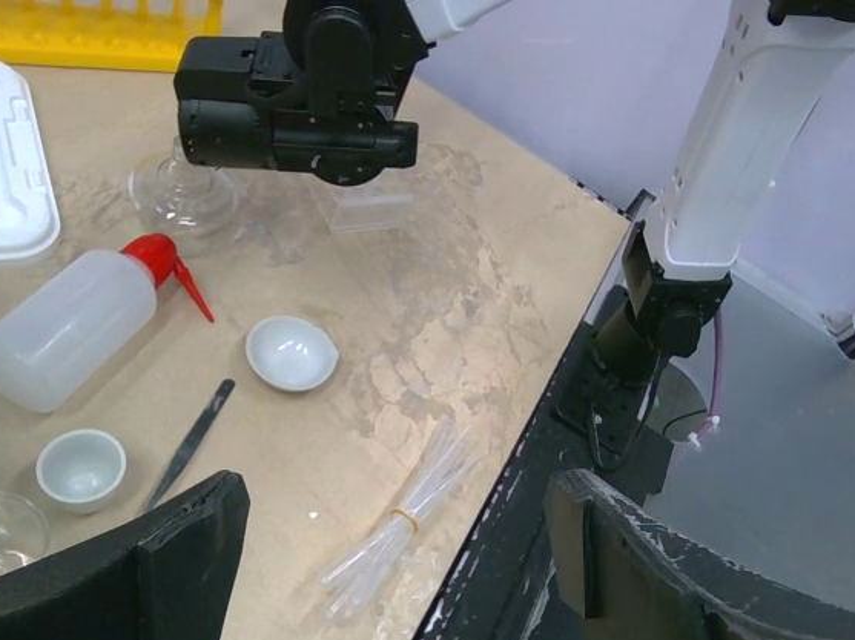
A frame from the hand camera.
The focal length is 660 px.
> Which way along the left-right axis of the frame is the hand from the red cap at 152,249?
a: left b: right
b: right
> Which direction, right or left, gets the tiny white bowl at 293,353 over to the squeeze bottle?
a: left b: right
a: left
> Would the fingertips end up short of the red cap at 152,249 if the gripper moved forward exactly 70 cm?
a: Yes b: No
b: No
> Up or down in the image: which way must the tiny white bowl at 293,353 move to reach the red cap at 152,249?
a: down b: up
b: up
